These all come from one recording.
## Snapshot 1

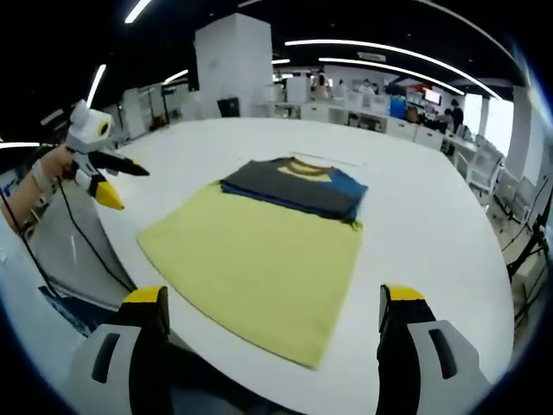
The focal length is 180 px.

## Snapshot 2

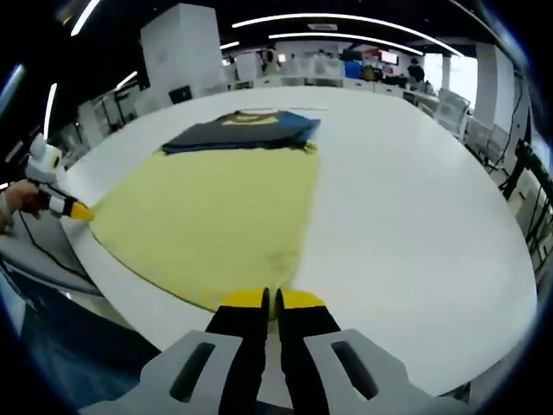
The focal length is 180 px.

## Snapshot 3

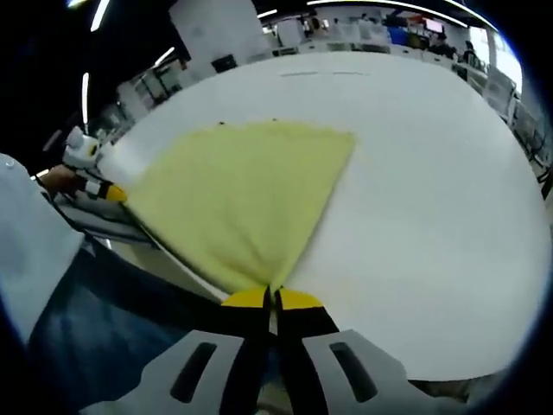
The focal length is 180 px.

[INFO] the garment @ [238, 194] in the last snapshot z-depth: 0.177 m
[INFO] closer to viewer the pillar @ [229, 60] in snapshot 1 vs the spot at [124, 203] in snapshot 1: the spot at [124, 203] in snapshot 1
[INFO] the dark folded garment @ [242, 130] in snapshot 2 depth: 0.353 m
